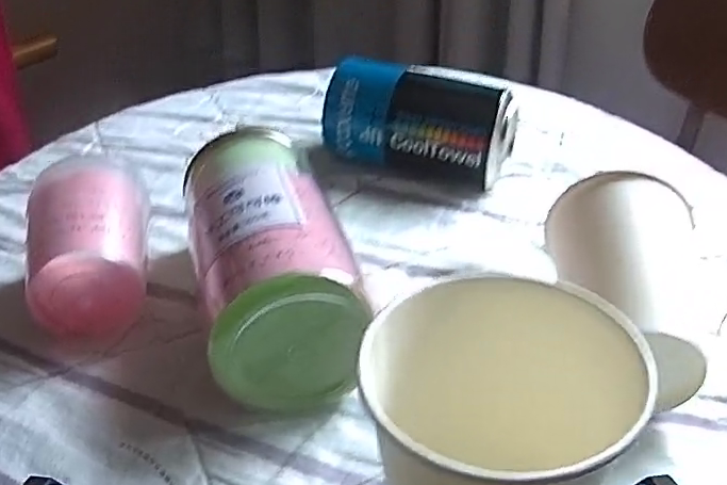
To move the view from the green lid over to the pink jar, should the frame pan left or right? left
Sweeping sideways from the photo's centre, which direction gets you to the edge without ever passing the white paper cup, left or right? left
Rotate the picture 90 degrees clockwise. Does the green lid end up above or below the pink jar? below
